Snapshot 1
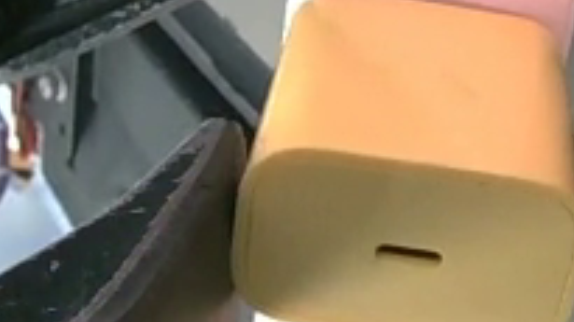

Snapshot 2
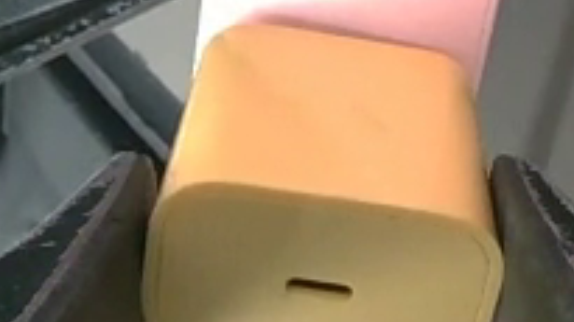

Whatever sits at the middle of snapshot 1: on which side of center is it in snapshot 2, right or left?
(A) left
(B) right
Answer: (A)
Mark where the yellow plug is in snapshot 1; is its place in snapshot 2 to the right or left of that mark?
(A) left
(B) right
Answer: (A)
